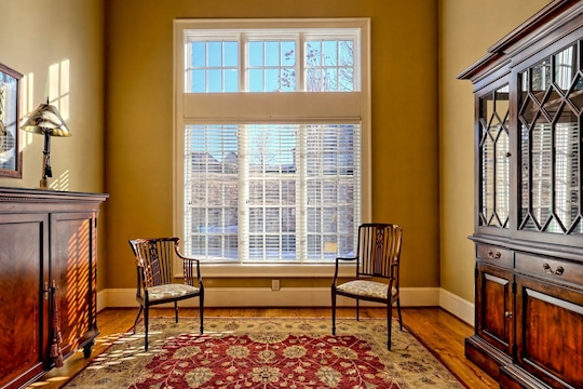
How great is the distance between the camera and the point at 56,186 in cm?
317

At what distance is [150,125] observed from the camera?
4149 mm

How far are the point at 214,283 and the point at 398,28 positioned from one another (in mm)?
3644

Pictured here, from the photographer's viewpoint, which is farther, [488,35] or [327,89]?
[327,89]

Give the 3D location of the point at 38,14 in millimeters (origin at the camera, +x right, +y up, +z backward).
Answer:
(-2133, 1514, -2940)

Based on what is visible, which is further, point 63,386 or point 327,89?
point 327,89

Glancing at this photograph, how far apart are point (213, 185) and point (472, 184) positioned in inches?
107

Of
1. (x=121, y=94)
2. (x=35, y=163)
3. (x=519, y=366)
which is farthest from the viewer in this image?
(x=121, y=94)

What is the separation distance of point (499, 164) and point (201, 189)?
2.96m

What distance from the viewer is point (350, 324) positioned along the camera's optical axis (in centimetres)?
362

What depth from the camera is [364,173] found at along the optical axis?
425 centimetres

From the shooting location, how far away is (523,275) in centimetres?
227

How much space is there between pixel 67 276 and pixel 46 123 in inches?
43.5

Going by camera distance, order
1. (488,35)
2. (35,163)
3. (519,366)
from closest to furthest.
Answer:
(519,366) → (35,163) → (488,35)

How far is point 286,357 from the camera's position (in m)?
2.81

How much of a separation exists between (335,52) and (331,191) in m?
1.67

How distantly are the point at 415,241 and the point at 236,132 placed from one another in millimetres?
2414

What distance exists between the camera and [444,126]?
4192 mm

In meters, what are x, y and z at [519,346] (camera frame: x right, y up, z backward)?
(1.37, -0.91, -2.28)

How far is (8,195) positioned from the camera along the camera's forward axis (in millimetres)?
1812

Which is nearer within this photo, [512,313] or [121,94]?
[512,313]

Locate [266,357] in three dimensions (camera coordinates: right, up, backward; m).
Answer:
(-0.20, -1.25, -2.81)

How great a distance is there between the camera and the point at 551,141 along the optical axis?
2.11 metres
